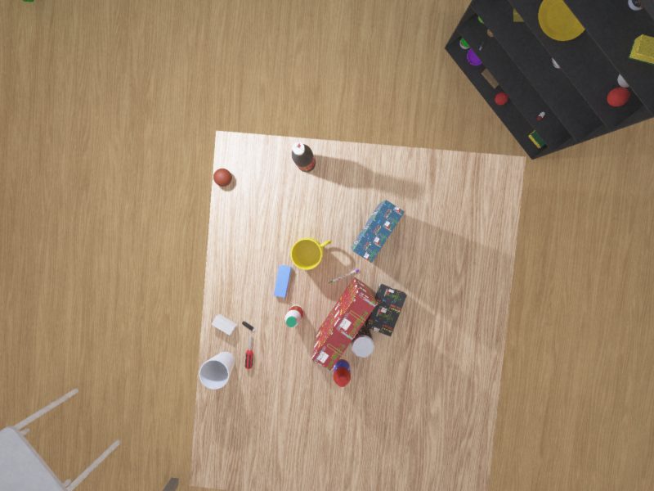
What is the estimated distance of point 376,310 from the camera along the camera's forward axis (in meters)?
1.196

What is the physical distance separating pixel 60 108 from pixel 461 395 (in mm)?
2456

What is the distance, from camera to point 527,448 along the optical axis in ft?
7.189

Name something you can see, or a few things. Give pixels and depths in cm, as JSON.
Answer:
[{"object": "bottle", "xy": [294, 316], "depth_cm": 115.2}, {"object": "can", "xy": [363, 343], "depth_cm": 114.1}, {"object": "box", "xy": [342, 323], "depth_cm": 98.3}]

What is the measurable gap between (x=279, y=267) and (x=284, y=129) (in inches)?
45.49

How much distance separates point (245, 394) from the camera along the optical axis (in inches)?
50.63

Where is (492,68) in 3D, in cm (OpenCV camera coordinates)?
(79.3, -84.8, 189.8)

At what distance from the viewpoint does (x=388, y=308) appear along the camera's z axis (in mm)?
1195

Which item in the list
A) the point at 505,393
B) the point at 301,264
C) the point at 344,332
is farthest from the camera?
the point at 505,393

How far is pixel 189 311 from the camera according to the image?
2.223 metres

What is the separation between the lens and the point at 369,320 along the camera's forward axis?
1.198 metres

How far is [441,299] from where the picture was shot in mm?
1249

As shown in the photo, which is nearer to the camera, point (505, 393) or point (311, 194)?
point (311, 194)

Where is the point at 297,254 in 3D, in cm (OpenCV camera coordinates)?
(-9.4, 2.7, 125.5)

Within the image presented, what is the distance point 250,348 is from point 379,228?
57.7cm

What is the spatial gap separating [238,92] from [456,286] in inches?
62.75

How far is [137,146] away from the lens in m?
2.189

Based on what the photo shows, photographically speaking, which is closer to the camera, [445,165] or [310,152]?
[310,152]
